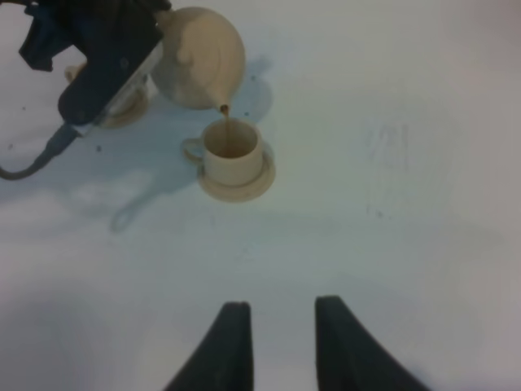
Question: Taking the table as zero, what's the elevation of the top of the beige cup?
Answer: It reaches 5.0 cm.

